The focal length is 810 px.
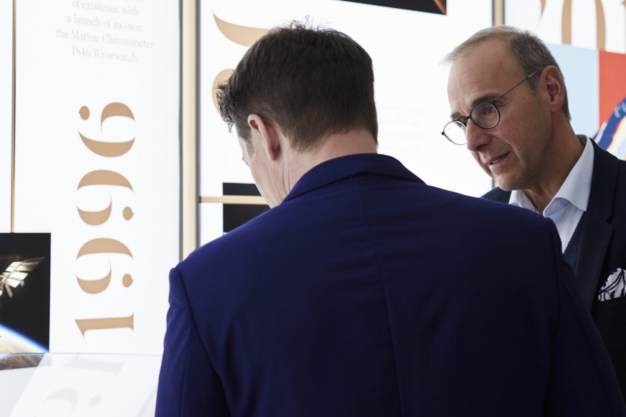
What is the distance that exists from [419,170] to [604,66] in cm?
120

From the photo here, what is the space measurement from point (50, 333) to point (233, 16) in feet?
4.22

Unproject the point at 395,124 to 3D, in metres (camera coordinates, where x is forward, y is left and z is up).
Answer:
(3.33, -0.34, 0.34)

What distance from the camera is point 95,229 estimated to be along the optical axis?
8.73ft

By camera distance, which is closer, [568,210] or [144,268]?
[568,210]

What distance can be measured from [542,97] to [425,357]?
0.88 metres

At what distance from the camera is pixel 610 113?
12.9 ft

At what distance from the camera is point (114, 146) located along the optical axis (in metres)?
2.70

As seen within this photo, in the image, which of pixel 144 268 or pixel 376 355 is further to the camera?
pixel 144 268

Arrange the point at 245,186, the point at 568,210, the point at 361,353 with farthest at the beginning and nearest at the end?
1. the point at 245,186
2. the point at 568,210
3. the point at 361,353

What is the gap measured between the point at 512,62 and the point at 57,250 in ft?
5.25

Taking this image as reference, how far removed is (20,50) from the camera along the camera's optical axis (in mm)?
2517

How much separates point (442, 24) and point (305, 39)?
2.56 meters

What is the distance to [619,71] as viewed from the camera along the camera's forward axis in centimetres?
393

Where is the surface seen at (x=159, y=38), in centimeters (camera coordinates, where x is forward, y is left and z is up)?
(281, 53, 58)

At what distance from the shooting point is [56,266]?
8.45 ft

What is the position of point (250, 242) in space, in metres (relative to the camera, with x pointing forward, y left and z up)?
(0.90, 0.07, -0.04)

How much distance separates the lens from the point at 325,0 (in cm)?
318

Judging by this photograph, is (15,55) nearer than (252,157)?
No

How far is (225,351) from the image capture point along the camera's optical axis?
35.1 inches

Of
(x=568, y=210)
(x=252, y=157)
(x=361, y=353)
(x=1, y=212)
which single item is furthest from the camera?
(x=1, y=212)

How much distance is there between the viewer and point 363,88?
1.01m

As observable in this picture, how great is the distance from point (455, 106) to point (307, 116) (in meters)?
0.73
